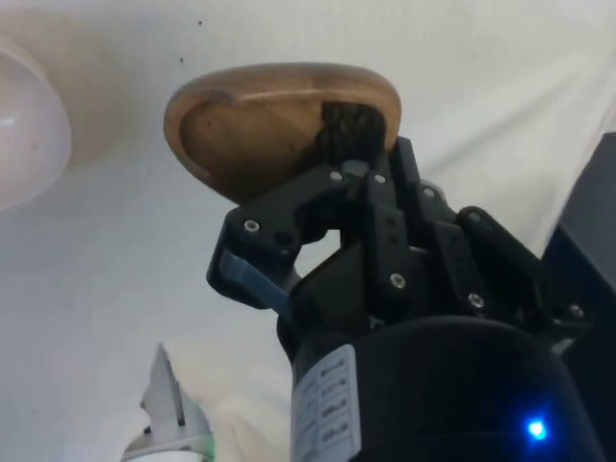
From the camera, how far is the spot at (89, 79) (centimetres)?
About 39.4 cm.
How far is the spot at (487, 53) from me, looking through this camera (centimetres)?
About 46.0 cm.
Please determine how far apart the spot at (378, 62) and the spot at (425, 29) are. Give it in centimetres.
About 4.0 cm.
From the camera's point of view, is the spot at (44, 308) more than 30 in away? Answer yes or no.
No.
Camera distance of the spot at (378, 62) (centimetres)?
About 44.1 cm.
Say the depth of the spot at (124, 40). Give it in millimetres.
About 383 mm.
